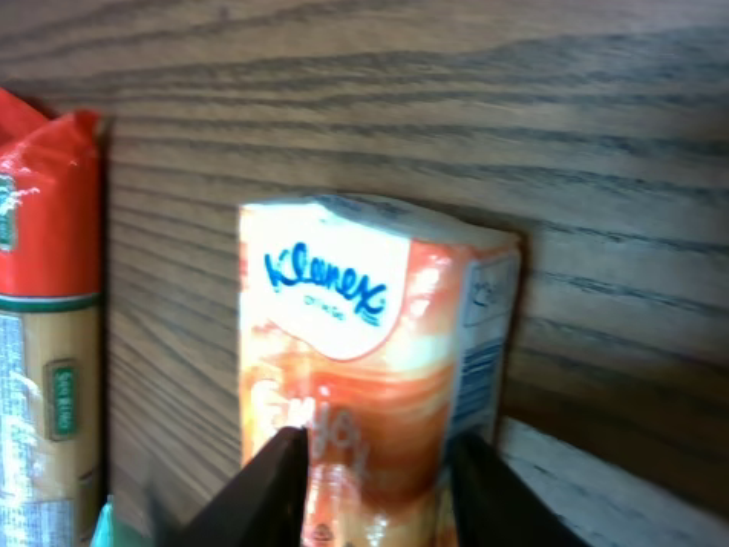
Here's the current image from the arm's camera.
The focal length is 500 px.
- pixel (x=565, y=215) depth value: 9.3 centimetres
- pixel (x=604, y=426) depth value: 9.4 centimetres
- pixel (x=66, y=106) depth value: 19.0 centimetres
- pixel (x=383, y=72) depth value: 11.1 centimetres
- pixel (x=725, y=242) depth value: 7.9 centimetres
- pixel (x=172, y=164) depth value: 15.9 centimetres
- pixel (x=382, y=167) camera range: 11.4 centimetres
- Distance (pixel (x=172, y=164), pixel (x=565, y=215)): 12.1 centimetres
